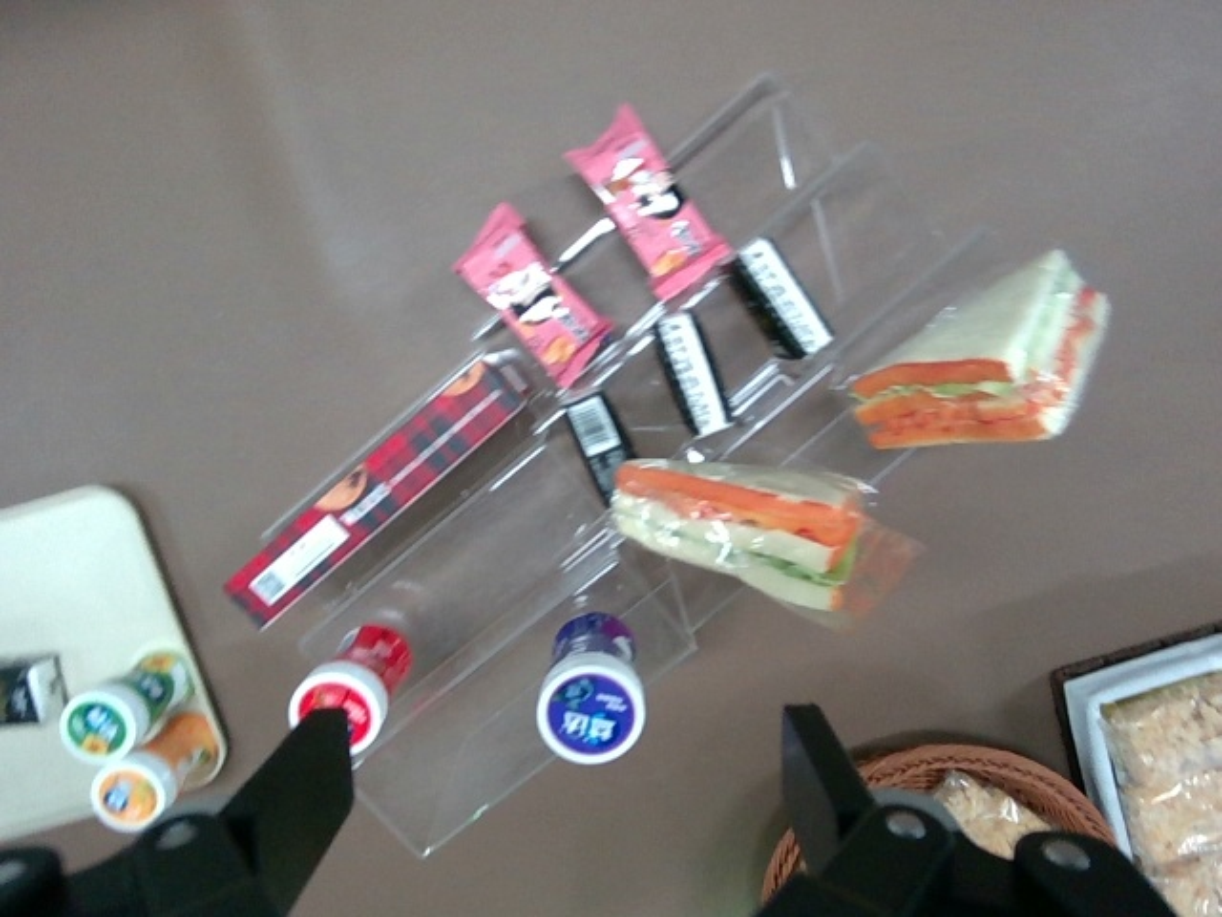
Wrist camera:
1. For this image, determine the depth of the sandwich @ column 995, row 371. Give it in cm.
~33.1 cm
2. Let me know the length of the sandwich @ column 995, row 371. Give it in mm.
~145 mm
